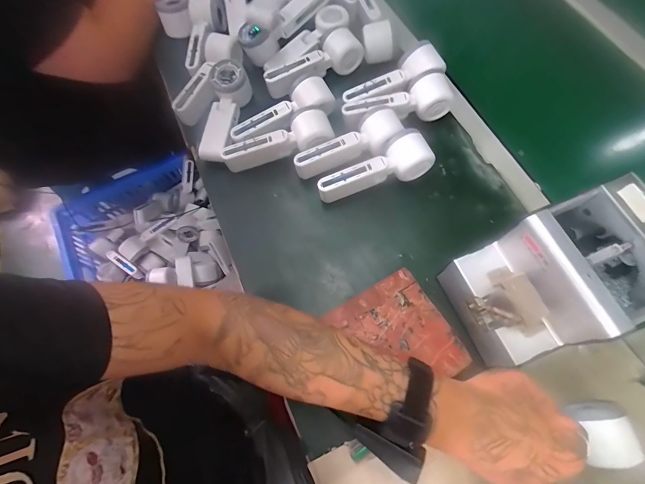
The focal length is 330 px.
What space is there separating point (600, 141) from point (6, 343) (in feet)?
4.919

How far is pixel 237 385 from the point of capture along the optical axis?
55.7cm

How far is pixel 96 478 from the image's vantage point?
0.774 ft

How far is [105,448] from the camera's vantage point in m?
0.251

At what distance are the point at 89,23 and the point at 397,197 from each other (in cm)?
54.0

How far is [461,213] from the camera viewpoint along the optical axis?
1.557ft

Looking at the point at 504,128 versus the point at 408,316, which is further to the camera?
the point at 504,128

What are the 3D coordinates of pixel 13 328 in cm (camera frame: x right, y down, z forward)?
(-20.5, 5.7, 22.1)

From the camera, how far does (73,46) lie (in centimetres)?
58.0

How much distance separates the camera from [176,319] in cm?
27.8

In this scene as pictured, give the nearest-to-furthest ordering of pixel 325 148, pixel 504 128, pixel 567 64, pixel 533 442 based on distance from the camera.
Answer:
pixel 533 442, pixel 325 148, pixel 567 64, pixel 504 128

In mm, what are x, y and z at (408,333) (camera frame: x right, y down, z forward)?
(100, 105, 385)

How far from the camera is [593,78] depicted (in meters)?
1.034

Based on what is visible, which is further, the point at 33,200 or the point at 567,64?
the point at 33,200

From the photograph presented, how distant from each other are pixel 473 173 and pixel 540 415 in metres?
0.325

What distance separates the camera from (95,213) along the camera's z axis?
88.7 cm

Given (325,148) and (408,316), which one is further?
(325,148)

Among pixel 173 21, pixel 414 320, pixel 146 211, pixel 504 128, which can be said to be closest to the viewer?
pixel 414 320

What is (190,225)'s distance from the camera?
85.2cm

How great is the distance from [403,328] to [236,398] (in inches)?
12.43

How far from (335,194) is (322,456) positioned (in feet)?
1.064

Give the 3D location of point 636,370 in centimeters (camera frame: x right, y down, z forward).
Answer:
(36.4, 14.8, 38.8)

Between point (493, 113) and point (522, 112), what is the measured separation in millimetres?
89
